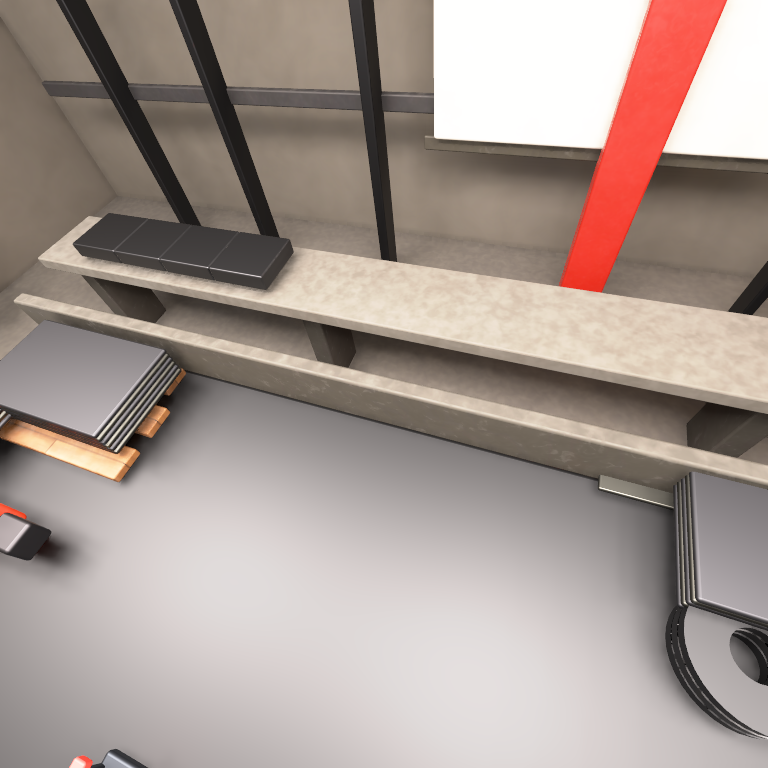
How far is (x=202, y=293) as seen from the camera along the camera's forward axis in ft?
6.42

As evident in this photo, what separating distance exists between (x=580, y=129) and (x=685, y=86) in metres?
0.39

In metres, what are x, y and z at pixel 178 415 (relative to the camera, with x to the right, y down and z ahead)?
(-0.659, 0.101, 1.334)

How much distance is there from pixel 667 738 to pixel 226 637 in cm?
91.6

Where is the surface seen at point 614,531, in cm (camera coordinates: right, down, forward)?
(55.6, 35.6, 100.4)

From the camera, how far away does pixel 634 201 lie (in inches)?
74.28

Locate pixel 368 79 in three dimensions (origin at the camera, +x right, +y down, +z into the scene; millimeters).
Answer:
(-70, -1375, 1880)

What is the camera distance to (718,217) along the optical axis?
89.57 inches

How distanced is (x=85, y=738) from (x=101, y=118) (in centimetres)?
391.0

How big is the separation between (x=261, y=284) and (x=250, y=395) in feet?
2.23

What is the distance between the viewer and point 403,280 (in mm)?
1838

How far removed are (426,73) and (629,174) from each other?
1.19 meters

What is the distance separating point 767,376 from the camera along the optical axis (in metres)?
1.38

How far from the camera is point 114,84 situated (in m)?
2.39

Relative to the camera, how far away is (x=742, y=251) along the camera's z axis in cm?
237.1

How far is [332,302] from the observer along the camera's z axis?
1802 mm

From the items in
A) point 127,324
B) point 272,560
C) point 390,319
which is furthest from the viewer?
point 390,319

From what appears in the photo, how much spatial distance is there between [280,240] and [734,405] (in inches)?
74.42

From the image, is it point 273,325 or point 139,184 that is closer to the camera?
point 273,325

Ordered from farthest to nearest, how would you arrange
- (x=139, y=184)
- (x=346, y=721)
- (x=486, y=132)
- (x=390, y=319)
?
1. (x=139, y=184)
2. (x=486, y=132)
3. (x=390, y=319)
4. (x=346, y=721)

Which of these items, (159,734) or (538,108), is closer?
(159,734)

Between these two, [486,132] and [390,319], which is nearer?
[390,319]

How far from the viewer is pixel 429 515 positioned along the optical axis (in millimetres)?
1070
